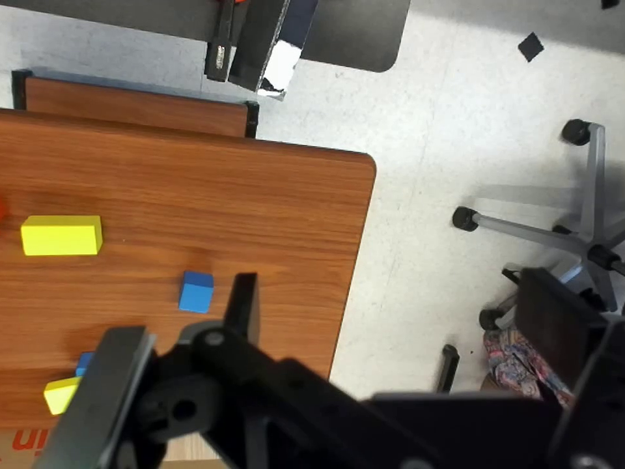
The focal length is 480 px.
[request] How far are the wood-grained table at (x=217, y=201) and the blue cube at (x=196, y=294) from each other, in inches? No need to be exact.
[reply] approx 4 inches
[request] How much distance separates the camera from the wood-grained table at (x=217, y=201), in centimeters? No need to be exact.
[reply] Close to 46 centimeters.
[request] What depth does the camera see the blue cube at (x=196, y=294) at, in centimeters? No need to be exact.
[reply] Somewhere near 46 centimeters.
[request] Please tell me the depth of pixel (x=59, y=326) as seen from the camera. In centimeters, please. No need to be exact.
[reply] It's roughly 48 centimeters from the lens.
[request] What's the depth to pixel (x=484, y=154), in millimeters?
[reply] 1281 millimeters.
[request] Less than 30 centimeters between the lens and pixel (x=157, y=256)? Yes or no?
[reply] no
